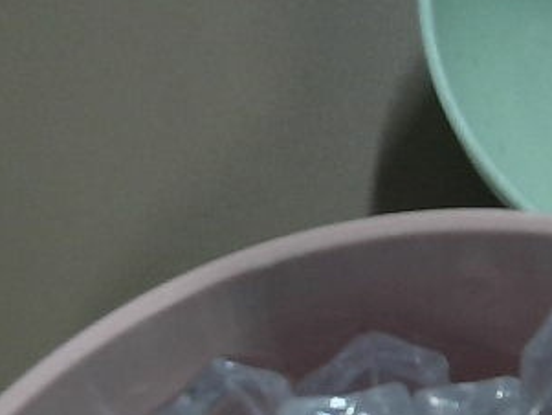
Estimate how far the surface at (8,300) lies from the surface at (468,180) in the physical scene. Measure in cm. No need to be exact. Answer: 13 cm.
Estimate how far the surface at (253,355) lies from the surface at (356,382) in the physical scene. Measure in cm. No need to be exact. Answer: 2 cm.
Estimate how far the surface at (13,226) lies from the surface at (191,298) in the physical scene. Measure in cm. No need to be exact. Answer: 12 cm.
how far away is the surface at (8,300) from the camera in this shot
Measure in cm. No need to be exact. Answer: 24 cm.
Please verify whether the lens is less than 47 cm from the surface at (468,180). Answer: Yes.
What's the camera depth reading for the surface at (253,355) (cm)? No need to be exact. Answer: 15 cm.
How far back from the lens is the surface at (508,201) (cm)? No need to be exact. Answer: 17 cm.
